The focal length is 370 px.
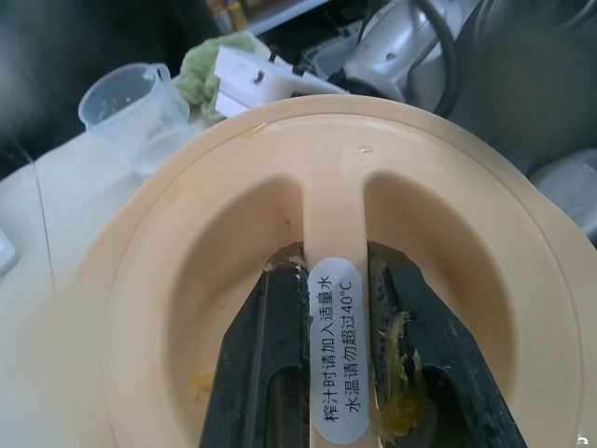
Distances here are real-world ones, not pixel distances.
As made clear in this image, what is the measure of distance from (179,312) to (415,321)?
6.1cm

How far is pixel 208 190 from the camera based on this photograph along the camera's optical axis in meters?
0.105

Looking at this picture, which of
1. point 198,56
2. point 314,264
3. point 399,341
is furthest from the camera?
point 198,56

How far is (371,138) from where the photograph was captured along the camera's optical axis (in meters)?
0.111

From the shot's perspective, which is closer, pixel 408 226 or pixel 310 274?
pixel 310 274

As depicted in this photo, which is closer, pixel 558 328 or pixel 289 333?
pixel 289 333

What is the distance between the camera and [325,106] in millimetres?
115

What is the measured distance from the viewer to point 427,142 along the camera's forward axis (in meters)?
0.109

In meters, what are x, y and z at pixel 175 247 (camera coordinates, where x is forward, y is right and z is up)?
(0.099, -0.033, -0.006)

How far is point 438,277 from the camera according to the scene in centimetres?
10.9

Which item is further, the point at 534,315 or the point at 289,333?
the point at 534,315

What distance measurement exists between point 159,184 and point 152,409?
59 millimetres

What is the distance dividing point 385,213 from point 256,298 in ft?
0.175

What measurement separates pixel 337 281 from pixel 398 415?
1.15 inches

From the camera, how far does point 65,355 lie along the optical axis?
9.2cm

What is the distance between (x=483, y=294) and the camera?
0.097 metres

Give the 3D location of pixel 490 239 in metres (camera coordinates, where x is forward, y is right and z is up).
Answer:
(0.098, 0.052, -0.004)

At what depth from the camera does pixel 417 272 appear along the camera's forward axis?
0.077 m

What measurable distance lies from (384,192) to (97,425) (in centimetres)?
9.5

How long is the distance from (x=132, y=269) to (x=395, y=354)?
70mm

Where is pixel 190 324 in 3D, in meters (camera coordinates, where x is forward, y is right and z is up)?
(0.100, -0.029, -0.027)

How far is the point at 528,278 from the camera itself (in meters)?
0.093

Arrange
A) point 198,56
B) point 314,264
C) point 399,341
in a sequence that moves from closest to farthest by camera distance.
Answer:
1. point 399,341
2. point 314,264
3. point 198,56
